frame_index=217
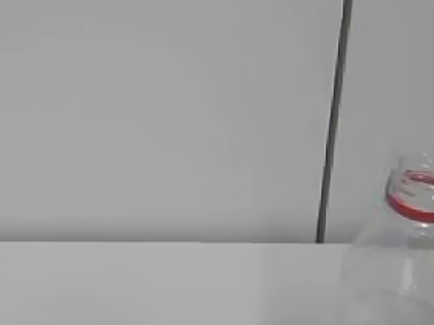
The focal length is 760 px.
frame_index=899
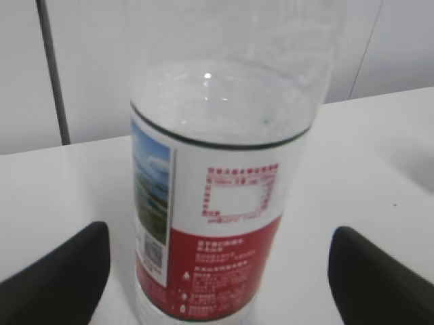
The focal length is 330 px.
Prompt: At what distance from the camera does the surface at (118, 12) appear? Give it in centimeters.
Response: 26.7cm.

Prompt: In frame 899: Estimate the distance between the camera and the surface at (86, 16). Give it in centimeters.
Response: 25.6cm.

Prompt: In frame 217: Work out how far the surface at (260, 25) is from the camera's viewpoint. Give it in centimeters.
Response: 55.5cm.

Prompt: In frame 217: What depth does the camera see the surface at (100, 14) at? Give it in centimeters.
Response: 54.9cm.

